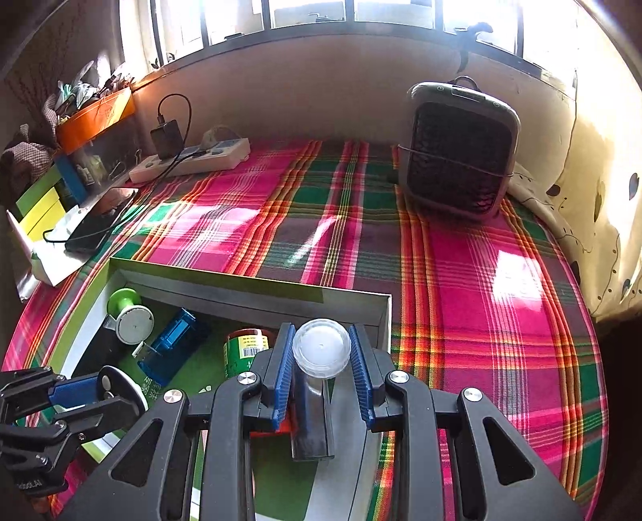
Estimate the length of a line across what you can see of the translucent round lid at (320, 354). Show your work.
Real size ≈ 2.8 cm
Edges: (317, 377), (325, 318)
Apparent size = √((325 - 317)² + (377 - 318)²) = 60 px
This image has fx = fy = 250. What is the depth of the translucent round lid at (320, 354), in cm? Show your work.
Depth = focal length · real size / apparent size = 250 · 2.8 / 60 = 11.7 cm
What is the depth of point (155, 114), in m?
0.41
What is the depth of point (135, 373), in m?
0.13
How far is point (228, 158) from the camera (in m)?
0.33
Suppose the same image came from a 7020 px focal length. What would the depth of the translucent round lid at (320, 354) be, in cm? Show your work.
Depth = focal length · real size / apparent size = 7020 · 2.8 / 60 = 327.6 cm
